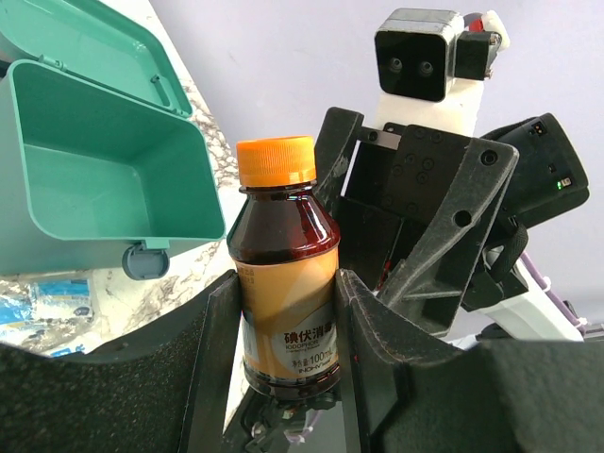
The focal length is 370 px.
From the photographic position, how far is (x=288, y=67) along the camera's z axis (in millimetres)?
692

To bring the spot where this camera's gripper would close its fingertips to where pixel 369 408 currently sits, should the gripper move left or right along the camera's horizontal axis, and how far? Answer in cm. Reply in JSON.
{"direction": "right", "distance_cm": 1.8}

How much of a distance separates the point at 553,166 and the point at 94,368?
0.882 ft

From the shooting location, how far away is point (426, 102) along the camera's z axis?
21.4 cm

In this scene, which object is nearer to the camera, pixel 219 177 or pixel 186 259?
pixel 186 259

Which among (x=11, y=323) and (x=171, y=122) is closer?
(x=11, y=323)

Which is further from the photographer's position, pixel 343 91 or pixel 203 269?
pixel 343 91

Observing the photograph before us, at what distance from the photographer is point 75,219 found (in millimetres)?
416

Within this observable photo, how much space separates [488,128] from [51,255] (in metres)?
0.652

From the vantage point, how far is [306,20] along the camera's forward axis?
0.651 meters

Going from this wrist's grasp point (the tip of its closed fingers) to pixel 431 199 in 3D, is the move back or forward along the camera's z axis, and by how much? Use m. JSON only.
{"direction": "forward", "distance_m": 0.047}

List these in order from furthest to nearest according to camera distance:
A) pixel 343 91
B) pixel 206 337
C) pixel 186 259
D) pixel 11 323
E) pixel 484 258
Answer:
pixel 343 91
pixel 186 259
pixel 11 323
pixel 484 258
pixel 206 337

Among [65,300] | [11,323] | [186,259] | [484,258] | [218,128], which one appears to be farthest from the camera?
[218,128]

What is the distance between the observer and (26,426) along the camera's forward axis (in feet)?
0.114

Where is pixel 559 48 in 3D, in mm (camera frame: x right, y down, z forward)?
(387, -279, 558)

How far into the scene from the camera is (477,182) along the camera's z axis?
0.564 ft

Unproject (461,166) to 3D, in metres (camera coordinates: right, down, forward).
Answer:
(0.075, -0.031, 0.179)

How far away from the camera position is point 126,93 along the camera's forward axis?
40.9 cm

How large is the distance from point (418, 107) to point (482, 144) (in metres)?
0.056

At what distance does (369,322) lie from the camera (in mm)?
90

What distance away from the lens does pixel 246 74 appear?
719 millimetres

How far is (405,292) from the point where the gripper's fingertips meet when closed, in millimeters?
51

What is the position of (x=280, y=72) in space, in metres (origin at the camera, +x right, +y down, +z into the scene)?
(-0.047, -0.302, 0.700)

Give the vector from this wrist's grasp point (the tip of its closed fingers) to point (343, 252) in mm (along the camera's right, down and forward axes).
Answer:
(30, -6, 78)

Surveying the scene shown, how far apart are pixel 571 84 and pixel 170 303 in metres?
0.685

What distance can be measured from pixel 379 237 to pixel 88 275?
34.8 cm

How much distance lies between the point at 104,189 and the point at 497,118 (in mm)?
616
